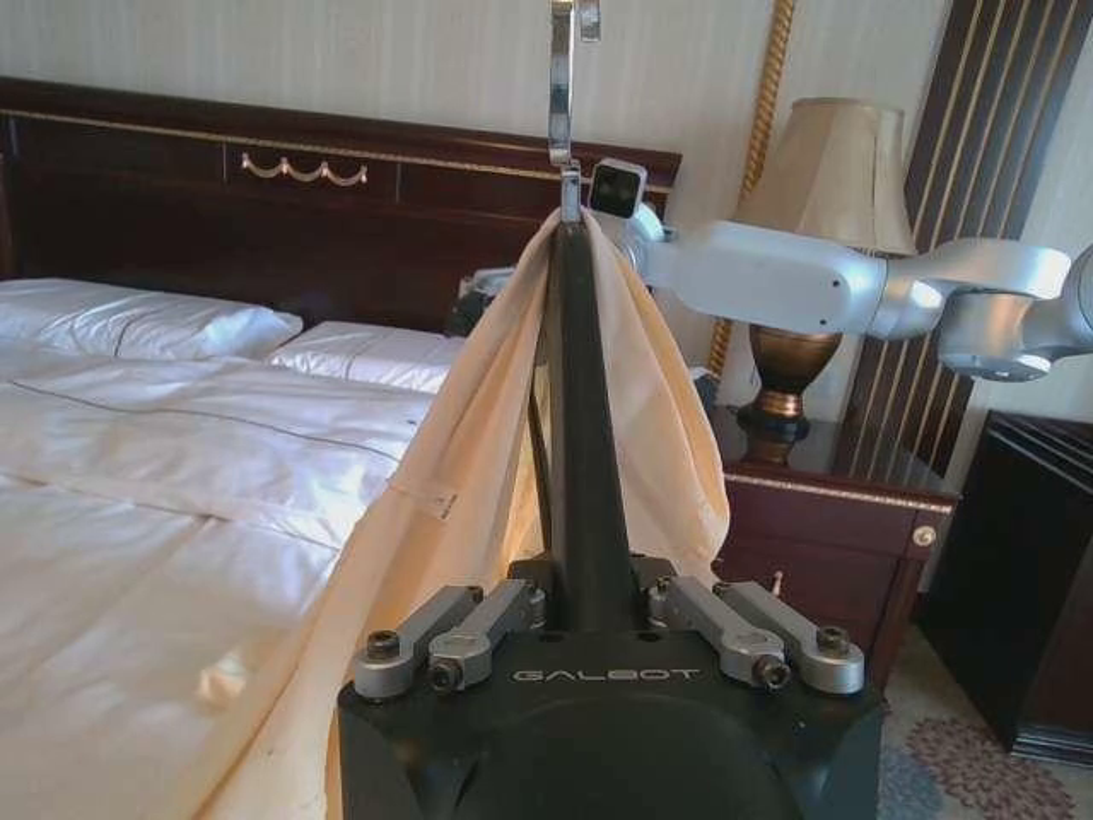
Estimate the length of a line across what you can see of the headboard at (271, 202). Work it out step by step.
Real size: about 51.6 cm
Endpoints: (261, 301), (282, 109)
Apparent size = sqrt((282 - 261)^2 + (301 - 109)^2) = 193 px
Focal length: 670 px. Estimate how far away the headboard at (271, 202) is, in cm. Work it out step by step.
Depth = focal length * real size / apparent size = 670 * 51.6 / 193 = 179.1 cm
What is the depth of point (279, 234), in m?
1.848
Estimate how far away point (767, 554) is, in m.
1.426
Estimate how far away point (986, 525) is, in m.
1.736
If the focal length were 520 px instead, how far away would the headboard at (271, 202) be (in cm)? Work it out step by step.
Depth = focal length * real size / apparent size = 520 * 51.6 / 193 = 139.0 cm
